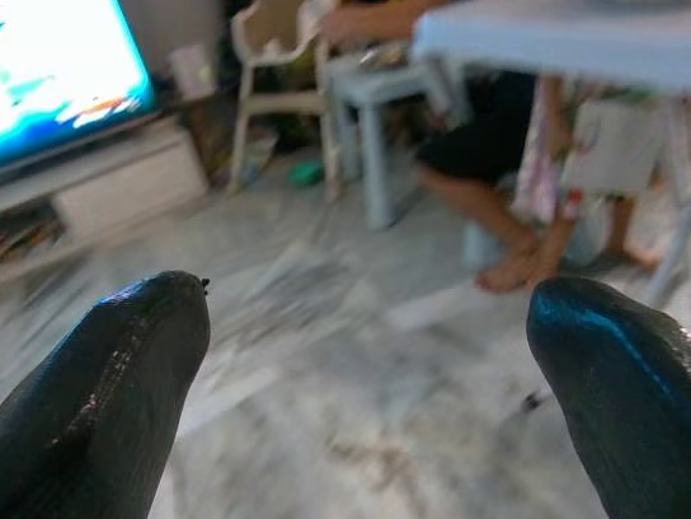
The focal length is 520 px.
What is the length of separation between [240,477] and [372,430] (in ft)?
0.938

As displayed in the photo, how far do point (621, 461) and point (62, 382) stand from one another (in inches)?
3.05

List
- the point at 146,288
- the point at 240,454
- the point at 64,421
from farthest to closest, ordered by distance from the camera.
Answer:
the point at 240,454
the point at 146,288
the point at 64,421

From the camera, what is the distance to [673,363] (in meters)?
0.068

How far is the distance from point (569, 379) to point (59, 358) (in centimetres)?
8.0

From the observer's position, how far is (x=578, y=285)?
0.090m

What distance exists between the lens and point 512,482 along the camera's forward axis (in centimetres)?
93.0

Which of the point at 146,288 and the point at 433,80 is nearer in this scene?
the point at 146,288

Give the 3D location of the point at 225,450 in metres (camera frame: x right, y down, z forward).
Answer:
(-0.259, 0.412, 1.101)

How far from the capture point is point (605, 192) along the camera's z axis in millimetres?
1042

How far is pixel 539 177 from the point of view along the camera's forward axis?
42.36 inches

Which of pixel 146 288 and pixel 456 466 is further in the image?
pixel 456 466

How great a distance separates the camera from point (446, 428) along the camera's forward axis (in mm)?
1048

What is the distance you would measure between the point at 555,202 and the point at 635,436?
44.03 inches

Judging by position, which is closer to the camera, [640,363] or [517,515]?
[640,363]

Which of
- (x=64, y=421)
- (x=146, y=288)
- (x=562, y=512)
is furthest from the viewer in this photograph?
(x=562, y=512)

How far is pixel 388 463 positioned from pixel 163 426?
1.005 m

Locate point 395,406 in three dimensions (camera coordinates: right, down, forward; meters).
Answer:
(0.108, 0.319, 1.117)

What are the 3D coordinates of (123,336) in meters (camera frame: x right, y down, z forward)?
(-0.031, 0.011, 0.071)

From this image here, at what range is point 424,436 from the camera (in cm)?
104.0

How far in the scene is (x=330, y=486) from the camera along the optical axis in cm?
98.6

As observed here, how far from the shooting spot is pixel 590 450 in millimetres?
83
